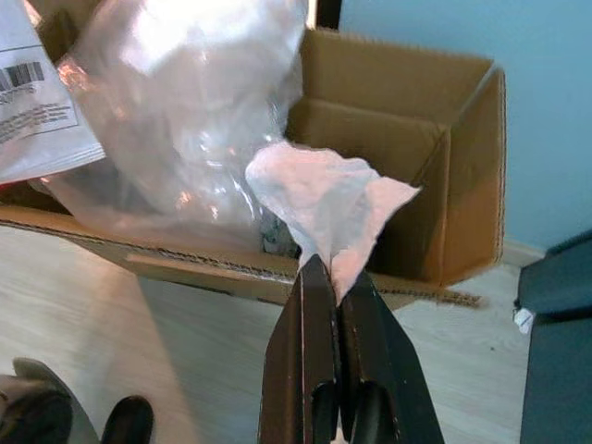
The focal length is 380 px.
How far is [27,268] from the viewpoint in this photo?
0.611 meters

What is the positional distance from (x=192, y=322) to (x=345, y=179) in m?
0.561

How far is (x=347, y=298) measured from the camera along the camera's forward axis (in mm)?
80

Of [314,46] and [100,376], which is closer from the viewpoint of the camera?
[314,46]

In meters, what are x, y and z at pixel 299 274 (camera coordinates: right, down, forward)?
(0.001, 0.013, 0.086)

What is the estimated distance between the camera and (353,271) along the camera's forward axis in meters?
0.085

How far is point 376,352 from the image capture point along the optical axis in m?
0.068

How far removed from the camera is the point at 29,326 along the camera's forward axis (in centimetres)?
57.8

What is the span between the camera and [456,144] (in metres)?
0.361

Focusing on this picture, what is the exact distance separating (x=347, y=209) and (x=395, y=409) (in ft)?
0.165

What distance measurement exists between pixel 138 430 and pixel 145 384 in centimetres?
6.1

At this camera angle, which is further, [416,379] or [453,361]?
[453,361]

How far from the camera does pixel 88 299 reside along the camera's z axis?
59.7cm

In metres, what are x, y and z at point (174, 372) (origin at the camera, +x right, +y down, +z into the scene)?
(-0.187, 0.241, 0.576)

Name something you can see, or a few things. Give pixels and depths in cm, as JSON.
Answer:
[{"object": "crumpled white tissue", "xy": [326, 205], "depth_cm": 10.0}]

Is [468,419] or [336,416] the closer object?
[336,416]

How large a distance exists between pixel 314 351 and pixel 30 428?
0.345 metres

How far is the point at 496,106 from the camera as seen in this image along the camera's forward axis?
0.979 feet
